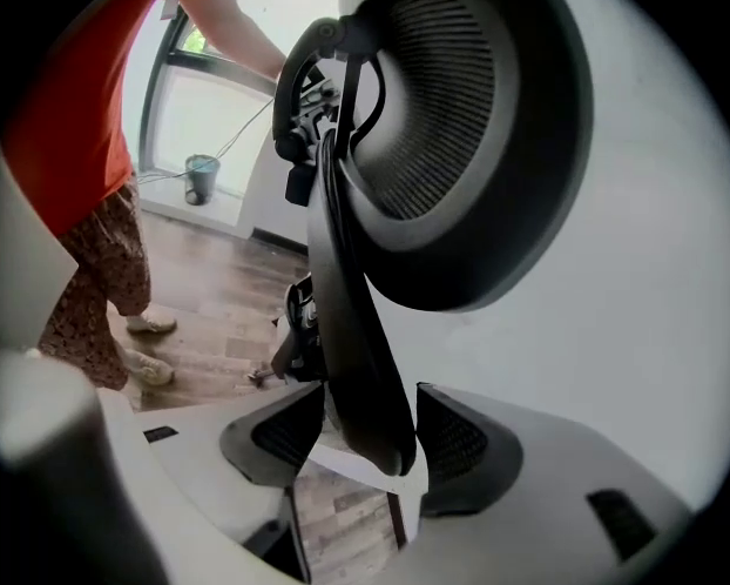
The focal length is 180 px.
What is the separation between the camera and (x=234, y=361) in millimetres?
769

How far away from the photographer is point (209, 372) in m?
0.652

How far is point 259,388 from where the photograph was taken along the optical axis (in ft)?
2.559

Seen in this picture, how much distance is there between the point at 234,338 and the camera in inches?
32.71

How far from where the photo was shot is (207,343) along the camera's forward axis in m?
0.712

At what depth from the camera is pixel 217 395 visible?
626 mm

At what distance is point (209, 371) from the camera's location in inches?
25.77

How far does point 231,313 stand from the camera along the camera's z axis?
0.894 m

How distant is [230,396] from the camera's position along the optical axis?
66.4cm
